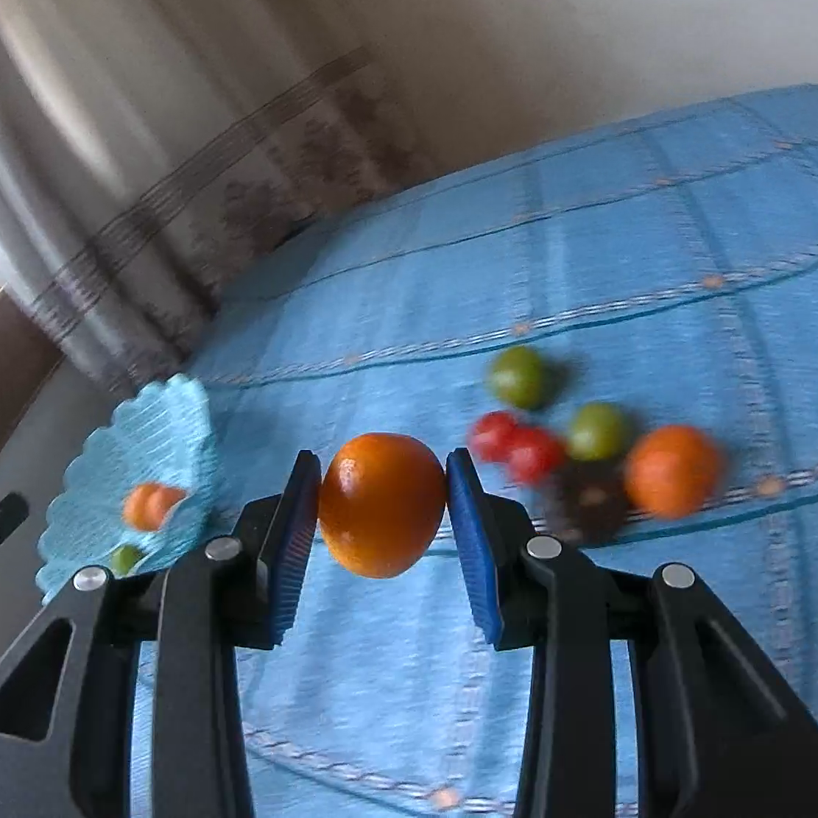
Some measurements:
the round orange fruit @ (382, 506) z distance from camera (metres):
0.109
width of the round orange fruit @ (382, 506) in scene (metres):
0.033
